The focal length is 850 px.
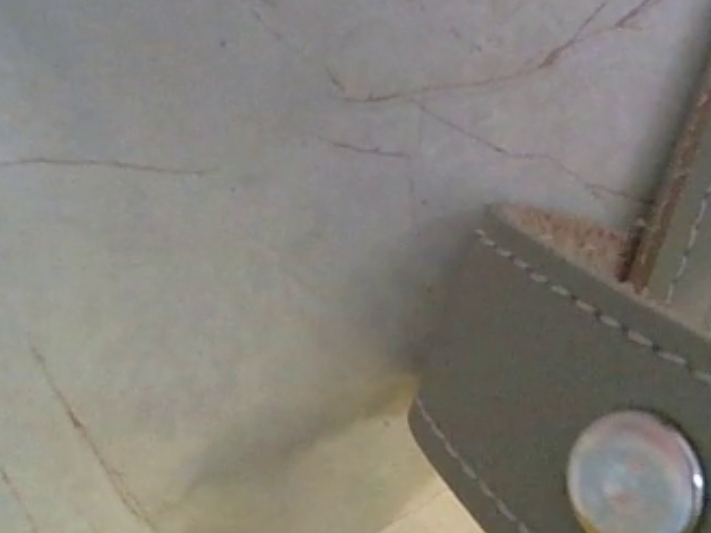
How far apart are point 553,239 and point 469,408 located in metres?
0.02

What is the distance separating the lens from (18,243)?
0.248ft

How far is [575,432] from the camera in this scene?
0.195ft

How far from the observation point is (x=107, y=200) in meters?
0.08

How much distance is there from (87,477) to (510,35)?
5.8 cm

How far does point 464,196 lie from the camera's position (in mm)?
82

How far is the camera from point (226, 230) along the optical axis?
7.9cm

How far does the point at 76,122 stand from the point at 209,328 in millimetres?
22

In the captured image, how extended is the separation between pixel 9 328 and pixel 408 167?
39mm

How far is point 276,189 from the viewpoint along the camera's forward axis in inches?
3.09

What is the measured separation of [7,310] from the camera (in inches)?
3.04

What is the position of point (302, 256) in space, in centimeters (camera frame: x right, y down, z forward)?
(-0.5, -0.1, 8.1)

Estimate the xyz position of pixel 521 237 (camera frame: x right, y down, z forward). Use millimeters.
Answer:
(14, -2, 71)

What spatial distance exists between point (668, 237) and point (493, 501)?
3.4 cm

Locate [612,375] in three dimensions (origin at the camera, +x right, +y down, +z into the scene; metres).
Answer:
(0.018, 0.008, 0.058)

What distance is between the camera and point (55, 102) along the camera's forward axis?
73 millimetres

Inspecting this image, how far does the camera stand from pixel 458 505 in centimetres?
9.2

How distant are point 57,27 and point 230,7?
14 millimetres
